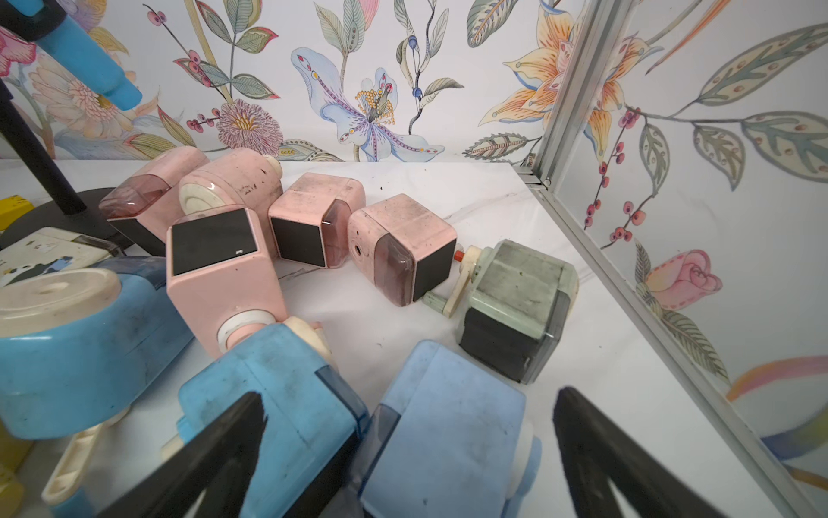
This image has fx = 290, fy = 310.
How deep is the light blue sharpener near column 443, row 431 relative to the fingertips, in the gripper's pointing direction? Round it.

around 2 centimeters

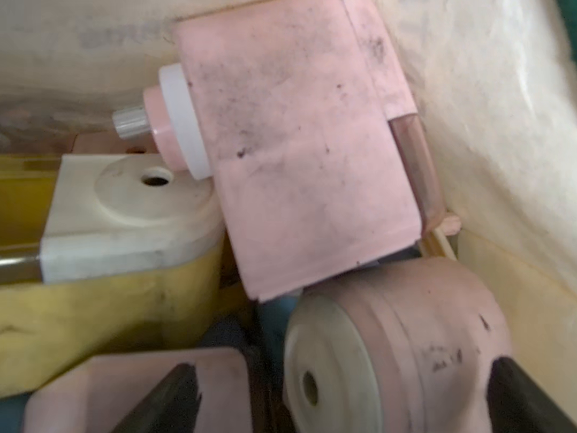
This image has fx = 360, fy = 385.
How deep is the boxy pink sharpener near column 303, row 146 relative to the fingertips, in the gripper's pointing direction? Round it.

around 3 centimeters

